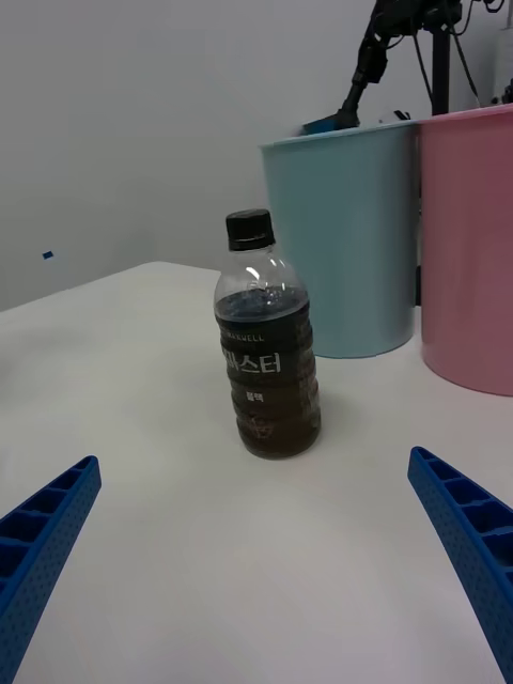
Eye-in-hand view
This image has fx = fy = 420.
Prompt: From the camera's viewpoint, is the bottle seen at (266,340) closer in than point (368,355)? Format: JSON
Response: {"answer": true}

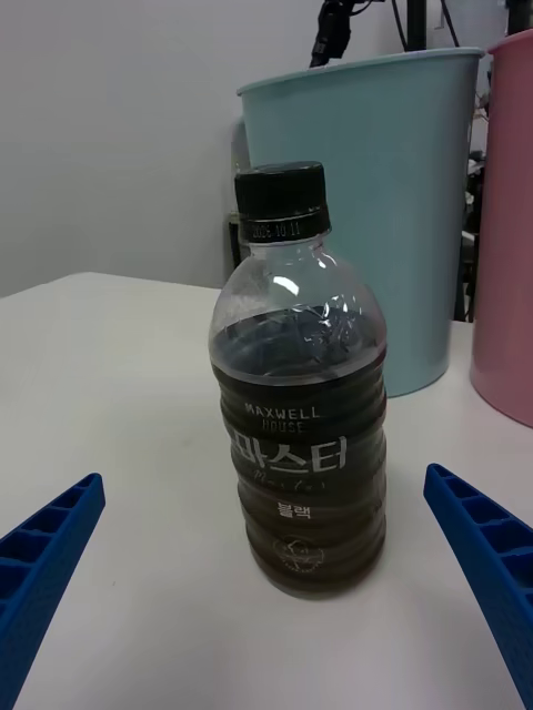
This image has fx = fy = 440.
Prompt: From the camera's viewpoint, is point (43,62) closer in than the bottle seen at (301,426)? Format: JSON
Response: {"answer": false}

